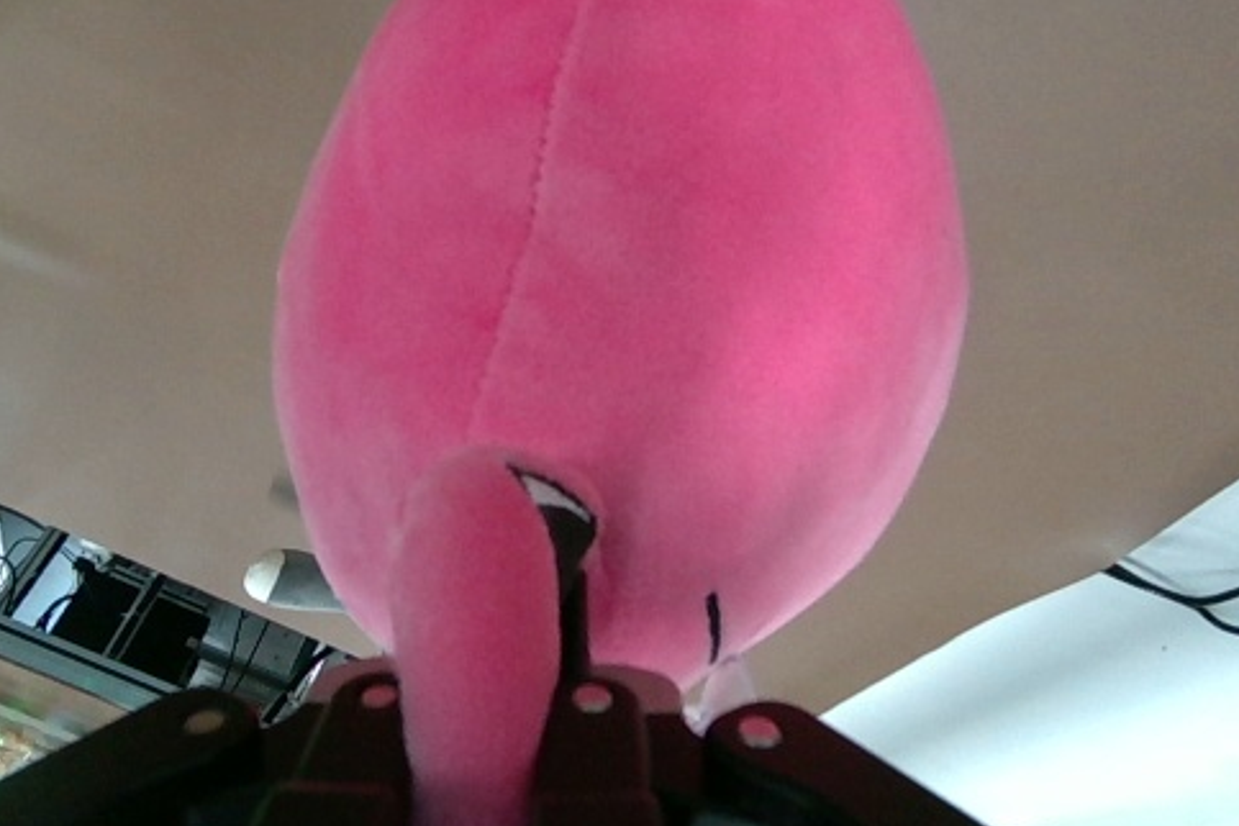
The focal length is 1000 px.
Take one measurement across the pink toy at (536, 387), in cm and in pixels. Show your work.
Real size: about 12.4 cm
Edge pixels: (291, 464), (962, 254)
Size in the image = sqrt((962 - 291)^2 + (464 - 254)^2) = 703 px
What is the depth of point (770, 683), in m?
1.056
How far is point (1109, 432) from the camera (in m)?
0.671
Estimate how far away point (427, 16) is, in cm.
17.0
